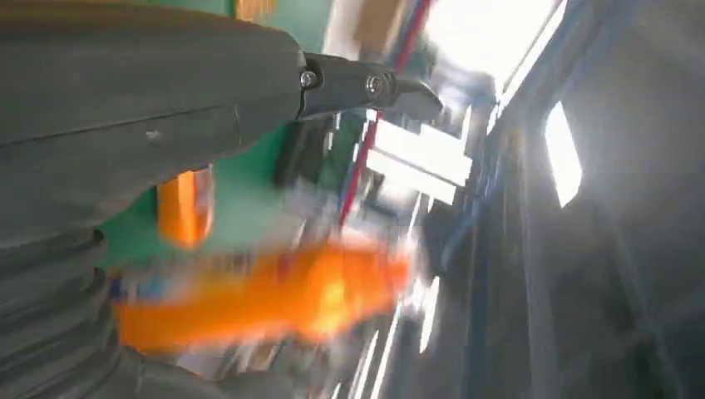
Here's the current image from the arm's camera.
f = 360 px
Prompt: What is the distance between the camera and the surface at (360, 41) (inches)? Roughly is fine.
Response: 45 inches

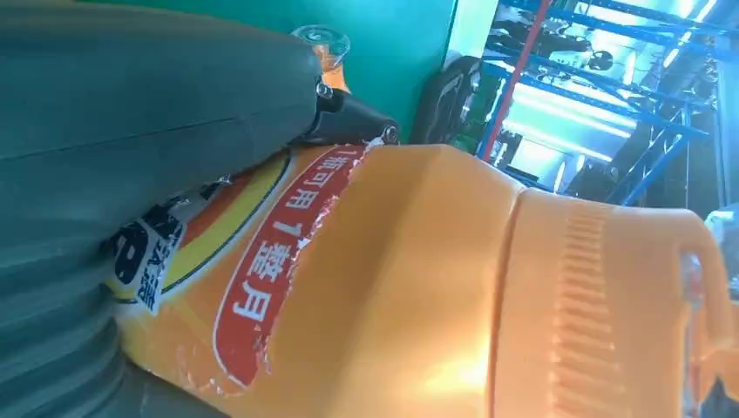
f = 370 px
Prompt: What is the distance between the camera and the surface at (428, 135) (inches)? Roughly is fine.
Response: 35 inches

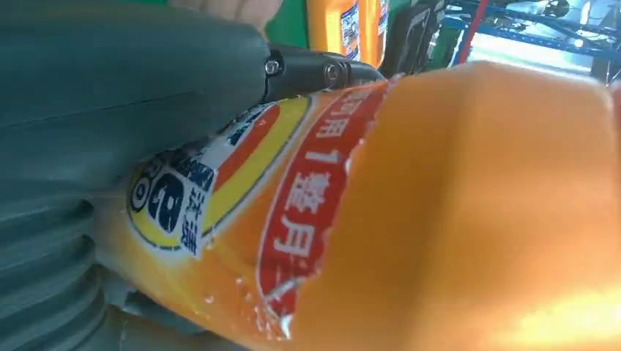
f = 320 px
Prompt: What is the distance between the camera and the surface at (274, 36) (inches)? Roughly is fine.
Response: 15 inches

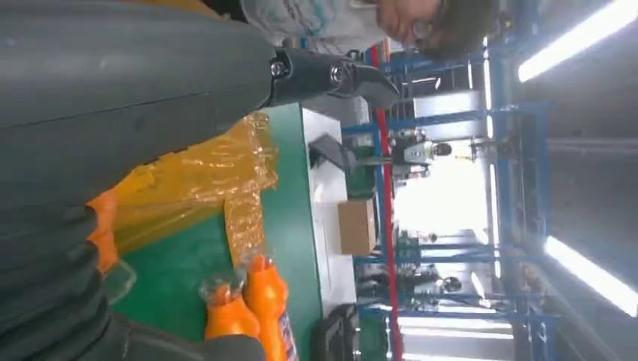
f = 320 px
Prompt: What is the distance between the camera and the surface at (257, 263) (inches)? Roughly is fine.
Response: 20 inches

